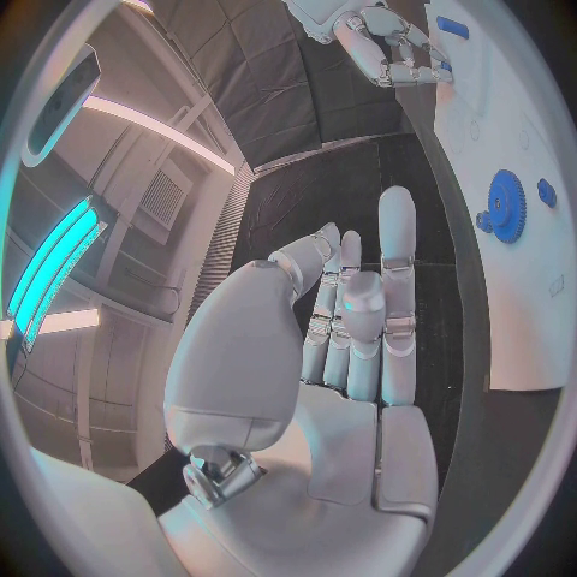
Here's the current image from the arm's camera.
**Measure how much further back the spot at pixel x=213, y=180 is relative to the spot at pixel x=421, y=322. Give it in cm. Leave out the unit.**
114.6

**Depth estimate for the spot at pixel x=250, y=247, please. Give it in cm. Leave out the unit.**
109.0

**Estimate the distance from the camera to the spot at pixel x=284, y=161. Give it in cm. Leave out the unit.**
118.7

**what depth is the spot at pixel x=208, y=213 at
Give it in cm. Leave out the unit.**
157.0

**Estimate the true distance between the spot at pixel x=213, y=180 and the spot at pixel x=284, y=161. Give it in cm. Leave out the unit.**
108.0

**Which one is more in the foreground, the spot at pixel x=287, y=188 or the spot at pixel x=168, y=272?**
spot at pixel x=287, y=188

